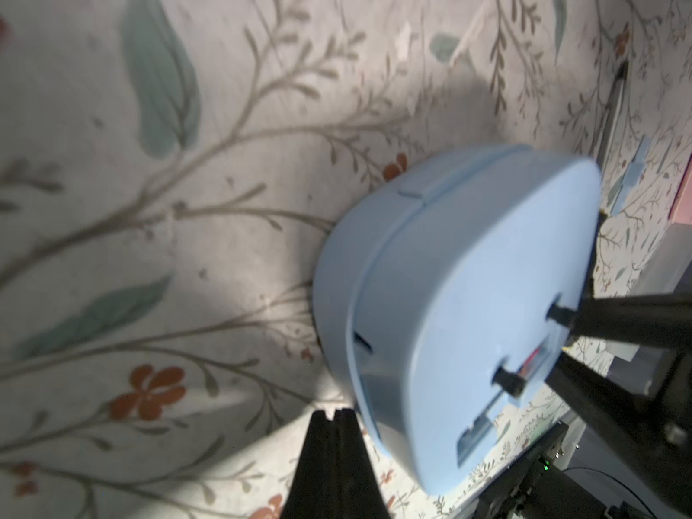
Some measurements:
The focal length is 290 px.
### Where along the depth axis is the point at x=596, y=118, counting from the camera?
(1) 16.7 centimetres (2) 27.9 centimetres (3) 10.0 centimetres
(1)

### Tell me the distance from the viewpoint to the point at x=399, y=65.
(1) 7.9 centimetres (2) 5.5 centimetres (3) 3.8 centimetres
(1)

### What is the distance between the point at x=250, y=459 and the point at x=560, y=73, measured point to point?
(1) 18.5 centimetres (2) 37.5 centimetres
(1)

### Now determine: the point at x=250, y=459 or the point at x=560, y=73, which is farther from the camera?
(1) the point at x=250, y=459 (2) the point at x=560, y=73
(2)

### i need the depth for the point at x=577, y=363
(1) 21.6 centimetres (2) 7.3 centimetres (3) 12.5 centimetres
(3)

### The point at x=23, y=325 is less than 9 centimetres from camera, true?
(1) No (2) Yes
(2)

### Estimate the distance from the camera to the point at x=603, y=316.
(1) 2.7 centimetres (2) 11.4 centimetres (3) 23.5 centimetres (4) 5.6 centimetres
(2)

